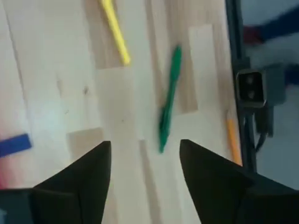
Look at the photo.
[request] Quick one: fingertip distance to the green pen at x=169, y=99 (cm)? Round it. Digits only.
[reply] 16
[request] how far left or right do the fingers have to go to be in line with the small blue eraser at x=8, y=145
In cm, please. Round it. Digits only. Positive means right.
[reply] -16
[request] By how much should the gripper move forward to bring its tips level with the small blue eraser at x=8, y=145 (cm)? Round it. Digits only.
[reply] 12
